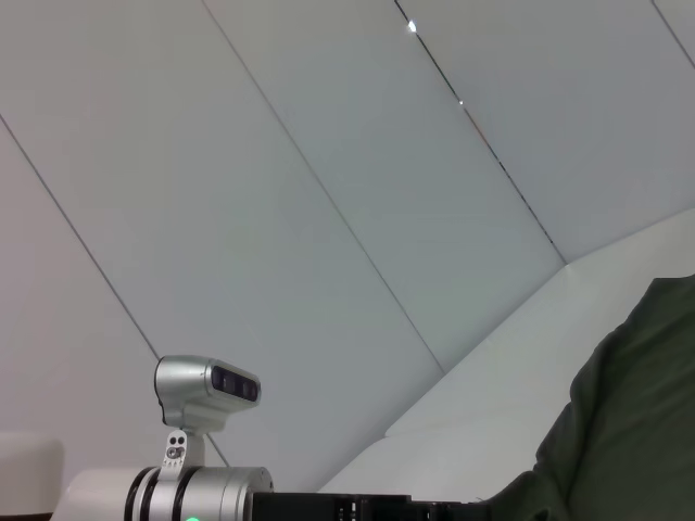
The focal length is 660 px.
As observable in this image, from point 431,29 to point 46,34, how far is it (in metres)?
0.688

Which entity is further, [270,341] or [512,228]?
[512,228]

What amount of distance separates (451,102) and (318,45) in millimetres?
285

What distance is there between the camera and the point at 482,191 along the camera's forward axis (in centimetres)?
126.1

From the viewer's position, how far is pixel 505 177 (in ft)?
4.249

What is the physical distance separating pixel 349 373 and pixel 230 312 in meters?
0.205

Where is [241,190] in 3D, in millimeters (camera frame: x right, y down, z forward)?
(-177, -115, 1034)

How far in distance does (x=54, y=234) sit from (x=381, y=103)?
24.42 inches

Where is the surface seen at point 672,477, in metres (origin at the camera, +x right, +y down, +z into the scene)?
(0.198, 0.133, 0.413)

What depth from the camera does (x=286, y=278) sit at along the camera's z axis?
1015 millimetres

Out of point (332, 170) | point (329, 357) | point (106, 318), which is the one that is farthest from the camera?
point (332, 170)

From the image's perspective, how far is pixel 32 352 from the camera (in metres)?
0.814

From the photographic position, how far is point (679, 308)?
672mm

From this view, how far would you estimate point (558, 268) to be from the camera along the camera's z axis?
1281mm

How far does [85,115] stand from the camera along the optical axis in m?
0.956

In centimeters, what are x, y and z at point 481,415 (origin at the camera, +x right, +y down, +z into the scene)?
(14.9, 17.8, 77.2)

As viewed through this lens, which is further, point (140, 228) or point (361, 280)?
point (361, 280)

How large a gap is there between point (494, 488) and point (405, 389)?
486 mm

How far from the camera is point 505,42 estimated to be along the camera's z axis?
1.186 metres

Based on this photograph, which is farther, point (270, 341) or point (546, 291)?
point (546, 291)

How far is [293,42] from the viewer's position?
1.175m

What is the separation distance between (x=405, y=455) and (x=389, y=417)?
0.686 feet

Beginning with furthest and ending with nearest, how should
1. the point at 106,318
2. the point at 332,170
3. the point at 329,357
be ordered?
the point at 332,170
the point at 329,357
the point at 106,318
